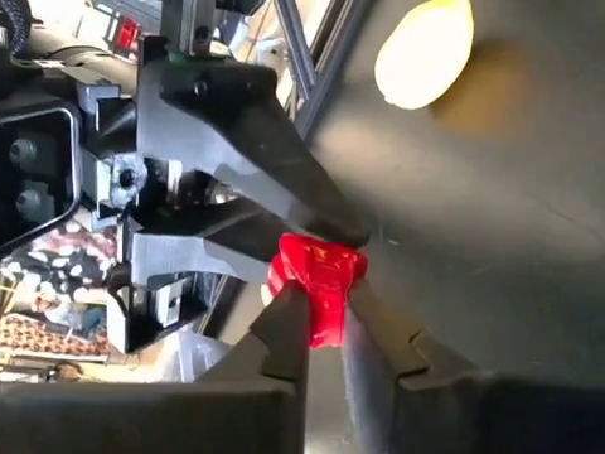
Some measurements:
As the crow flies, the surface at (387, 160) to the surface at (383, 215) is 0.049 m.
In camera coordinates, the surface at (198, 314) has a depth of 0.220 m.
Taking the surface at (357, 373) as the reference, the surface at (547, 310) is farther away by 0.125 m.
